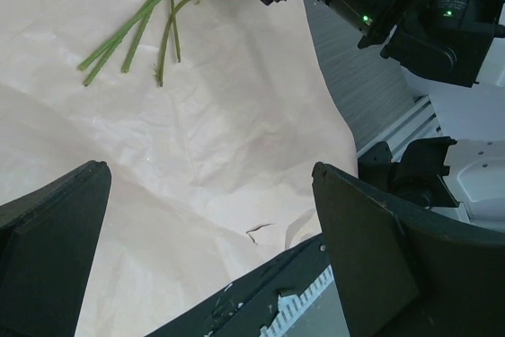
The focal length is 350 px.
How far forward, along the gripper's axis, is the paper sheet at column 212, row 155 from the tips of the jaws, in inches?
Looks like 6.2 inches.
